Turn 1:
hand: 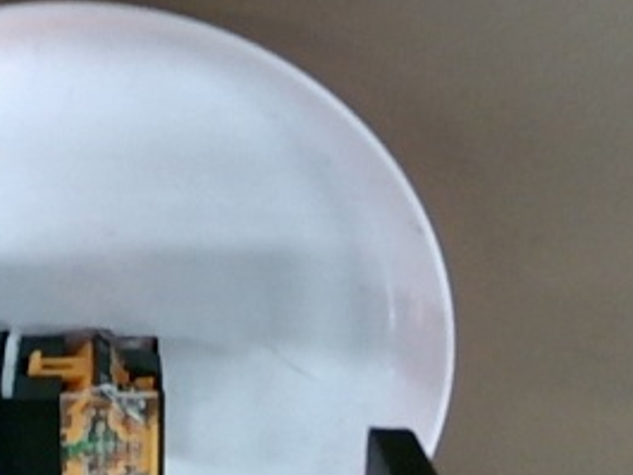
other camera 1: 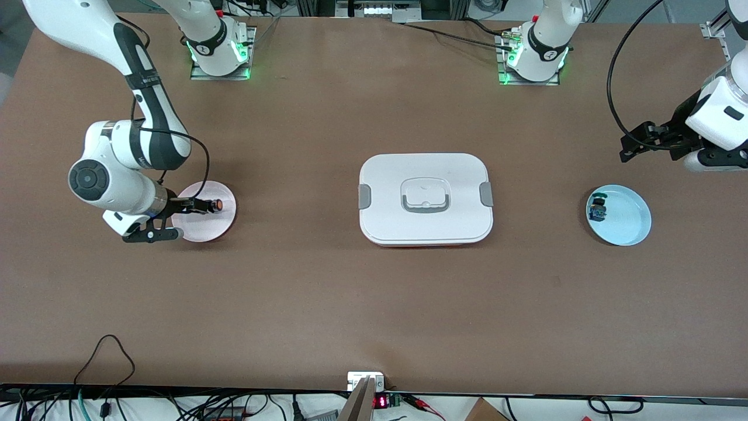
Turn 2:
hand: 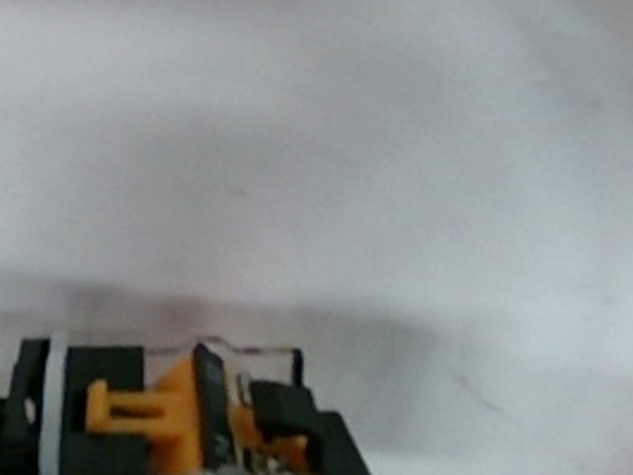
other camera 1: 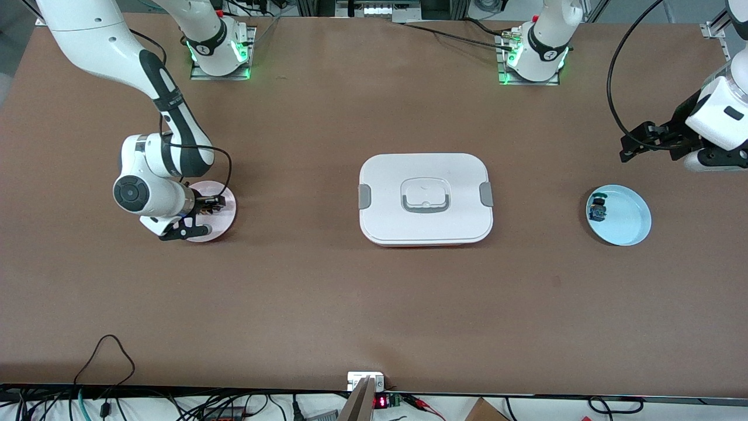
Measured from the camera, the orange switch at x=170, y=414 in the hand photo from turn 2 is 5.1 in away.
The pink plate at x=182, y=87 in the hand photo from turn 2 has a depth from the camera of 5.4 in.
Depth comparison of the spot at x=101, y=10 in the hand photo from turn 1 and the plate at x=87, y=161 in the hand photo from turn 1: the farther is the plate at x=87, y=161 in the hand photo from turn 1.
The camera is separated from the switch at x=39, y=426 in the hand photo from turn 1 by 8.5 in.
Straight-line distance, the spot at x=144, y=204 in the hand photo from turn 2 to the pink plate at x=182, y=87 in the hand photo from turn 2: 0.8 in.
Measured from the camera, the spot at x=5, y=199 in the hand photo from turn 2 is 5.6 in away.
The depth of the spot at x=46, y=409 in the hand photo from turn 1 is 8.4 in.
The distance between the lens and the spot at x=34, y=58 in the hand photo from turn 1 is 8.1 in.
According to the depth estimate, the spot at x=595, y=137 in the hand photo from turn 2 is 5.7 in from the camera.
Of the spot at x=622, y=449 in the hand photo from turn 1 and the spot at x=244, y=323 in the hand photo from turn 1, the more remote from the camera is the spot at x=622, y=449 in the hand photo from turn 1.
